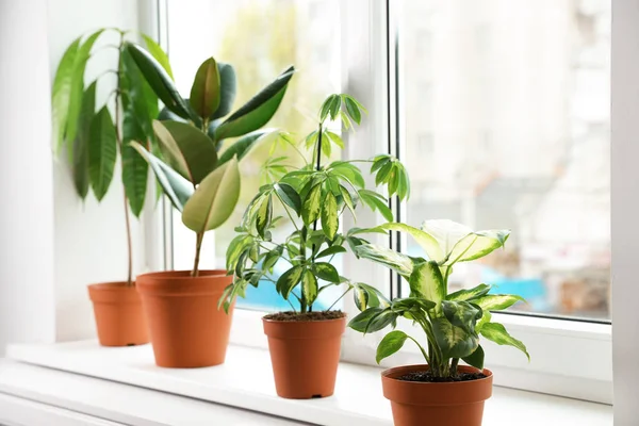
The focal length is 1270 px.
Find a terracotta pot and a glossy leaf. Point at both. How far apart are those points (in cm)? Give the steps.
Terracotta pot: pixel (186, 316), depth ≈ 185.6 cm
Glossy leaf: pixel (62, 94), depth ≈ 203.0 cm
Gap in the image plane ≈ 40.6 cm
Depth gap = 203.0 - 185.6 = 17.4 cm
Total distance = sqrt(gap in the image plane^2 + depth gap^2) = sqrt(40.6^2 + 17.4^2) = 44.2 cm
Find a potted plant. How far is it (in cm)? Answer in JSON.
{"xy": [197, 200], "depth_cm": 179.4}
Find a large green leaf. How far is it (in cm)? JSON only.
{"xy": [78, 86], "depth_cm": 204.7}
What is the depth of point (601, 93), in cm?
163.8
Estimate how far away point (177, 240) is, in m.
2.20
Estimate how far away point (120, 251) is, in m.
2.17
